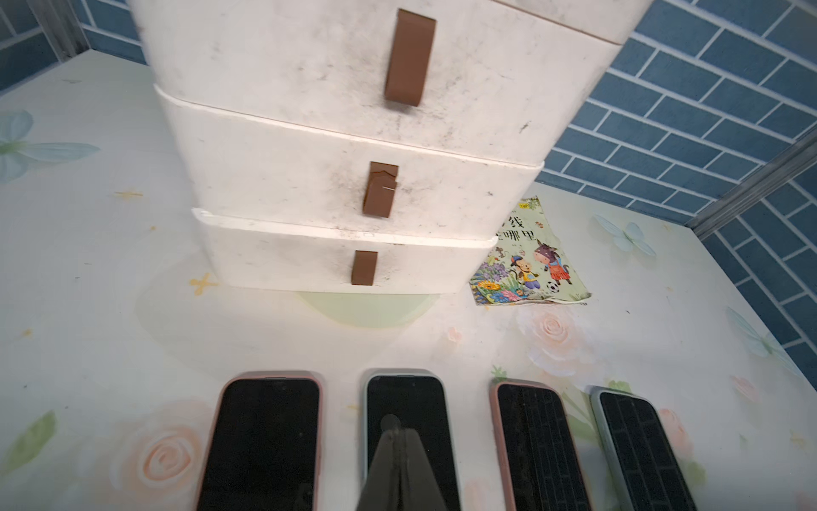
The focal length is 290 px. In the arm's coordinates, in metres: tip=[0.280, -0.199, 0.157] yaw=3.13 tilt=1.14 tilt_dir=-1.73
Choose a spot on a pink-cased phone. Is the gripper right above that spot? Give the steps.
Pink-cased phone: at (256, 375)
Where the gripper would land: (338, 475)
Error right in the image ≈ -0.073 m
Error up in the image ≈ 0.062 m
Image right, in the arm's axes = (cos(yaw), sin(yaw)) = (cos(3.13), sin(3.13)) = (-1.000, 0.012)
Image up, in the arm's axes = (-sin(yaw), cos(yaw)) = (-0.012, -1.000)
Move = error right * image right + error up * image up = -0.073 * (-1.000, 0.012) + 0.062 * (-0.012, -1.000) = (0.072, -0.063) m
Target = tip + move = (0.280, -0.199) + (0.072, -0.063) = (0.352, -0.262) m
Distance to move = sqrt(0.072^2 + (-0.063)^2) = 0.096 m
Lined up (within 0.02 m)? 0.096 >= 0.02, so no
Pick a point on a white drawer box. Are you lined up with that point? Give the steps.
White drawer box: at (262, 254)
Where the gripper would land: (338, 475)
Error right in the image ≈ -0.088 m
Error up in the image ≈ 0.142 m
Image right, in the arm's axes = (cos(yaw), sin(yaw)) = (cos(3.13), sin(3.13)) = (-1.000, 0.012)
Image up, in the arm's axes = (-sin(yaw), cos(yaw)) = (-0.012, -1.000)
Move = error right * image right + error up * image up = -0.088 * (-1.000, 0.012) + 0.142 * (-0.012, -1.000) = (0.086, -0.143) m
Target = tip + move = (0.280, -0.199) + (0.086, -0.143) = (0.366, -0.342) m
Distance to move = sqrt(0.086^2 + (-0.143)^2) = 0.167 m
Lined up (within 0.02 m)? 0.167 >= 0.02, so no
